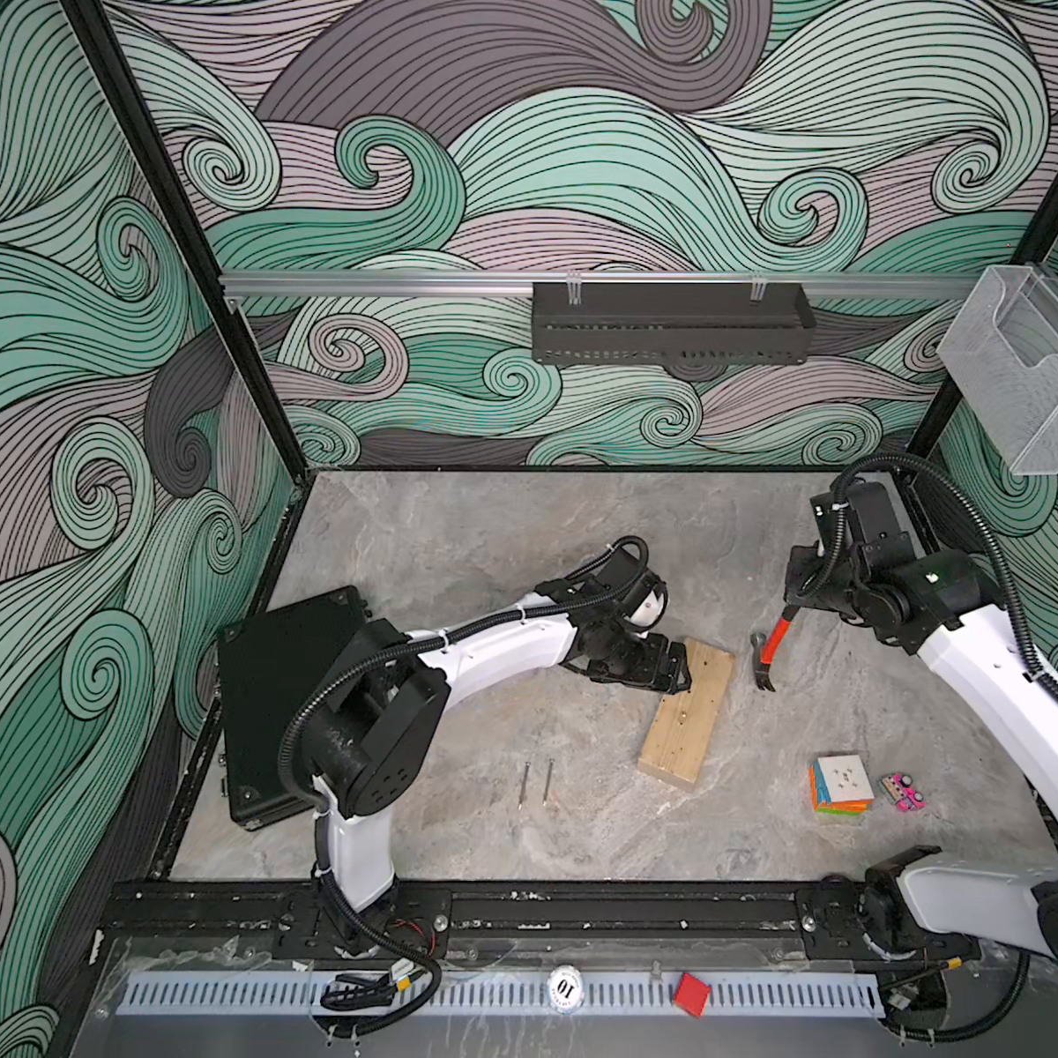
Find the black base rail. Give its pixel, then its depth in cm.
(802, 917), 74.9 cm
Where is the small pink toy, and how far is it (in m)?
(898, 786), 0.830 m
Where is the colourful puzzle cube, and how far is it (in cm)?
(838, 786), 80.3 cm
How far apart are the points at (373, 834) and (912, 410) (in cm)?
111.3
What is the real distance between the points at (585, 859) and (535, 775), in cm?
12.3
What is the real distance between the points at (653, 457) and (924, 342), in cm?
49.6
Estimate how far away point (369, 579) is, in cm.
107.1
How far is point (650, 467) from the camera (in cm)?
127.7
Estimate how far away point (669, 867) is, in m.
0.795
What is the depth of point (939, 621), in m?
0.487
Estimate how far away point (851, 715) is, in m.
0.920
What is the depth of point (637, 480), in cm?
122.4
